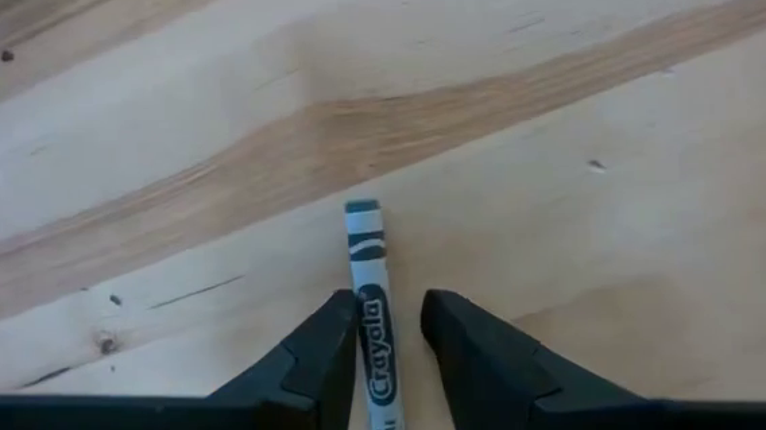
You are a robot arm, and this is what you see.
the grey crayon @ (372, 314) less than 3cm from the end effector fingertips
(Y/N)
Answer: Y
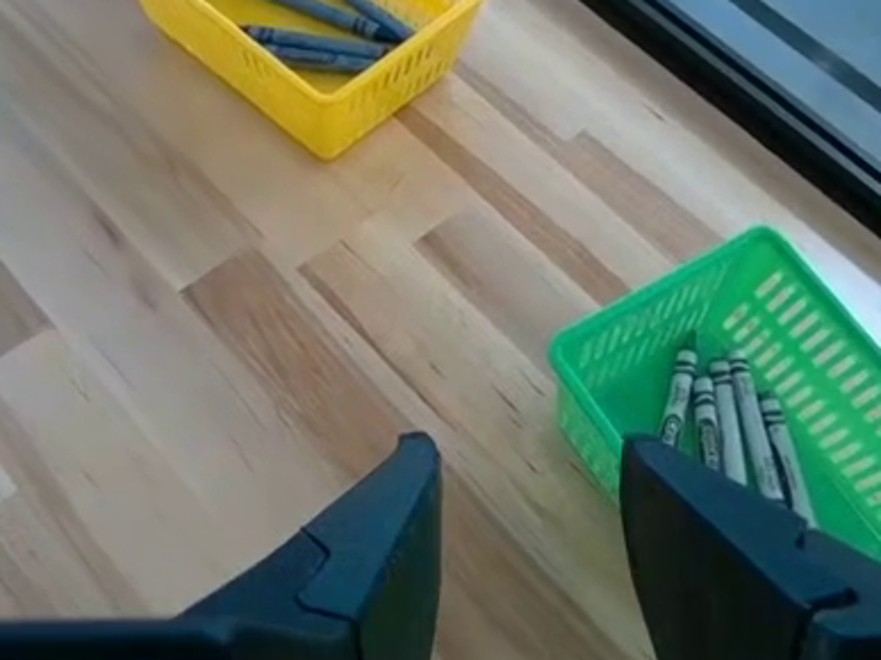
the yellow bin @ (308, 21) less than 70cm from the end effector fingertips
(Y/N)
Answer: Y
